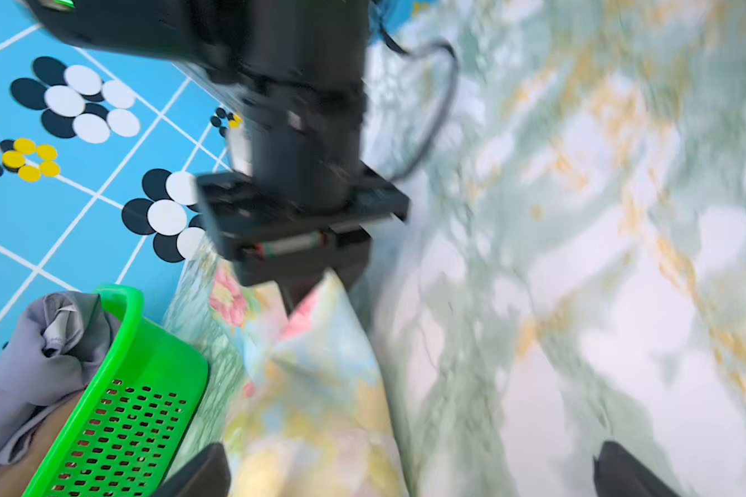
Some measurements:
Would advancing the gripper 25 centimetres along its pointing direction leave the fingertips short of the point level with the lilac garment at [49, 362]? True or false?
false
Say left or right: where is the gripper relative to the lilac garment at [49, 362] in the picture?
right
